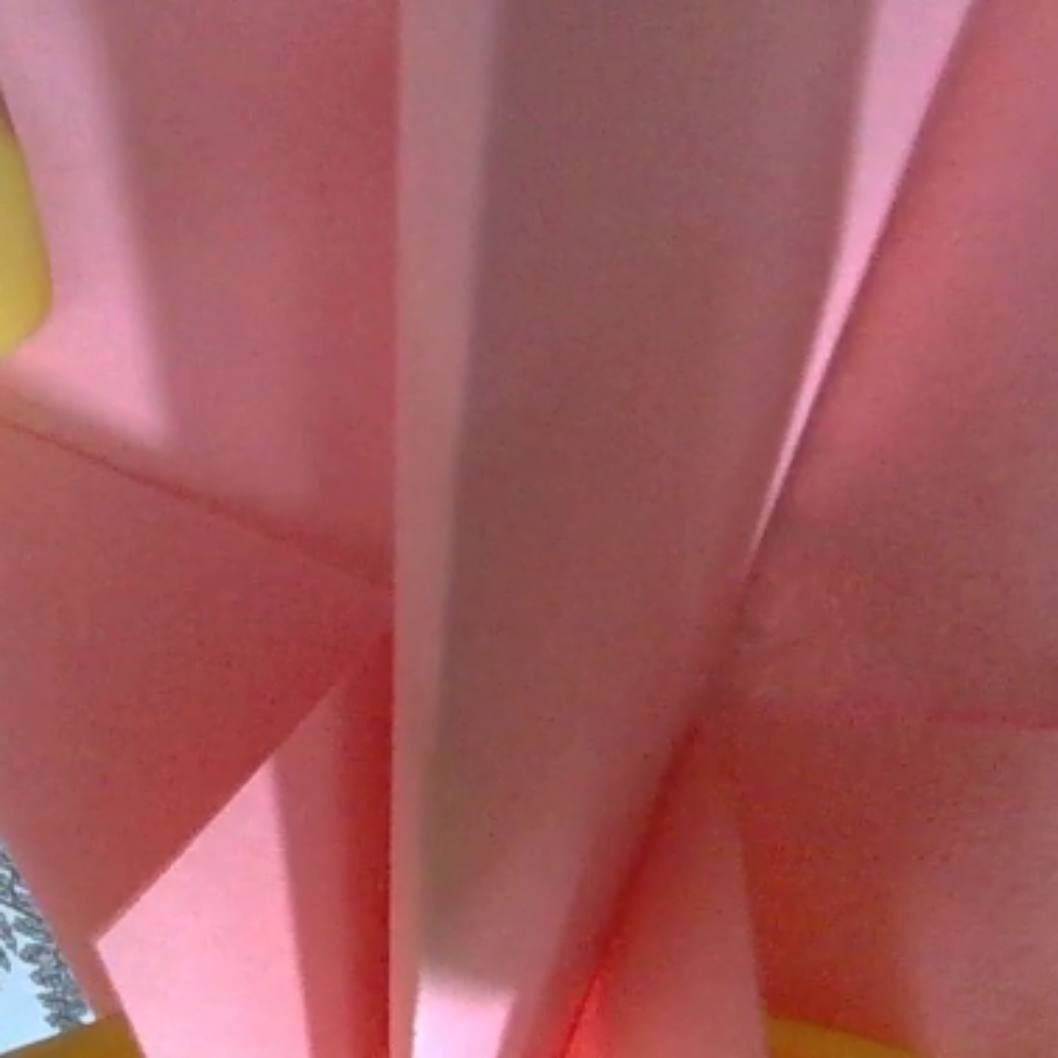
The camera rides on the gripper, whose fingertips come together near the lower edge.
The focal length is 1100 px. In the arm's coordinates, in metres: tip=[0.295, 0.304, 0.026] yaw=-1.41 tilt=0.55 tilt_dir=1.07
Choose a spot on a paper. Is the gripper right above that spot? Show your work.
Paper: at (841, 631)
Where the gripper would land: (430, 1053)
Offset right in the image ≈ 0.031 m
Offset up in the image ≈ 0.035 m
Image right, in the arm's axes = (cos(yaw), sin(yaw)) = (cos(-1.41), sin(-1.41)) = (0.160, -0.987)
Image up, in the arm's axes = (-sin(yaw), cos(yaw)) = (0.987, 0.160)
Move = offset right × image right + offset up × image up = 0.031 × (0.160, -0.987) + 0.035 × (0.987, 0.160) = (0.040, -0.025) m
Target = tip + move = (0.295, 0.304) + (0.040, -0.025) = (0.335, 0.279) m
Distance to move = √(0.040² + (-0.025)²) = 0.047 m
Lined up (within 0.02 m)? 0.047 ≥ 0.02, so no
